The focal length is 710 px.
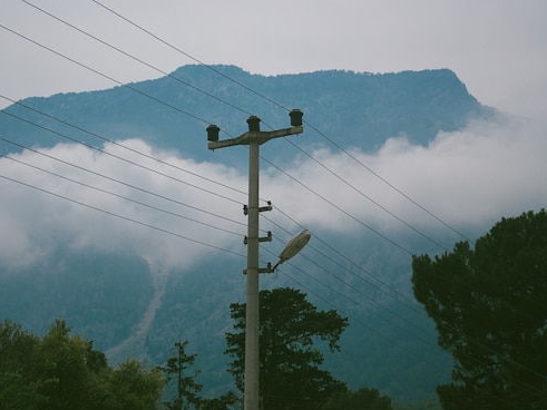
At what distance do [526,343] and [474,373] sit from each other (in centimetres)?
405

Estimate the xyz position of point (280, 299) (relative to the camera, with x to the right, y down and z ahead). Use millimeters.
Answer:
(629, 8958, 67980)

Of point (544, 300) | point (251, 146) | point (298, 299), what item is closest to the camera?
point (251, 146)

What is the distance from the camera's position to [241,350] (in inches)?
2566

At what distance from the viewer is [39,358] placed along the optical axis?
46.0 m

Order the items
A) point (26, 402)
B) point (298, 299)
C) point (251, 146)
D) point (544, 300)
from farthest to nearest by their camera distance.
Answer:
point (298, 299)
point (544, 300)
point (26, 402)
point (251, 146)

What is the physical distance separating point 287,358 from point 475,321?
72.1ft

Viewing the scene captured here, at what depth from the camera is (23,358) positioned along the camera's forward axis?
51565 mm

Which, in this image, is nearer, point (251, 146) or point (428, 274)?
point (251, 146)

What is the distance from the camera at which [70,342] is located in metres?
47.2

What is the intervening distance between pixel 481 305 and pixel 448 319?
266cm

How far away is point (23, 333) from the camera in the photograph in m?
60.0

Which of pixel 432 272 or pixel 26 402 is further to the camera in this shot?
pixel 432 272

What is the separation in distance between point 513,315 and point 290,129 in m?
33.8

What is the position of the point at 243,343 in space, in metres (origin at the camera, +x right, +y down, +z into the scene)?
(-2.68, 12.32, 63.40)

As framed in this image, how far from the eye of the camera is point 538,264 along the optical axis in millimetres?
49209

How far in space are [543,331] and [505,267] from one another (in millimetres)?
5004

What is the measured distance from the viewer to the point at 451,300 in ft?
169

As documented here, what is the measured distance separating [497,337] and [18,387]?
103 ft

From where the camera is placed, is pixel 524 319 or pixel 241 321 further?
pixel 241 321

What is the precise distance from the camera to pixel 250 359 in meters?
18.5

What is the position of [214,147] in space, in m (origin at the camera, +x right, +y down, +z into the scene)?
(-1.78, -1.73, 21.41)

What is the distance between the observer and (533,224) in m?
52.0
